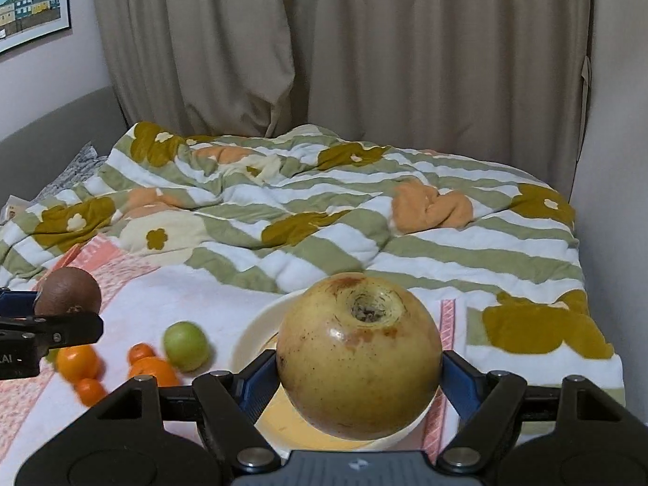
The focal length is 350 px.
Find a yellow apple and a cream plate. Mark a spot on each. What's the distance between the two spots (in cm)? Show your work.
Yellow apple: at (359, 355), depth ~ 10.8 cm
Cream plate: at (251, 333), depth ~ 35.1 cm
Difference in the image plane ~ 11.6 cm
Depth difference = 35.1 - 10.8 = 24.3 cm
Distance = sqrt(difference in the image plane**2 + depth difference**2) = sqrt(11.6**2 + 24.3**2) = 26.9 cm
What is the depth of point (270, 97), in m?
1.213
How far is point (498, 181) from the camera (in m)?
1.015
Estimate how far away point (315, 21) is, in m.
1.068
